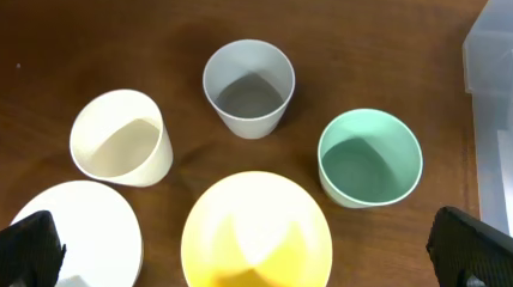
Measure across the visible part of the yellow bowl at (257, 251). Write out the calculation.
Physical size ~ 12.1 cm
Edge pixels: (182, 239), (330, 239)
Size in the image = 330 - 182 = 148 px
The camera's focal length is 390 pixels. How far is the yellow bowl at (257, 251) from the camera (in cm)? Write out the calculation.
Depth = focal length * physical size / size in the image = 390 * 12.1 / 148 = 31.9 cm
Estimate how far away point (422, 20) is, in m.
0.45
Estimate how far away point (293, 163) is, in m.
0.39
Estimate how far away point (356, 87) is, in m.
0.41
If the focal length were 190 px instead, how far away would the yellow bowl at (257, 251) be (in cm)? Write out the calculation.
Depth = focal length * physical size / size in the image = 190 * 12.1 / 148 = 15.5 cm
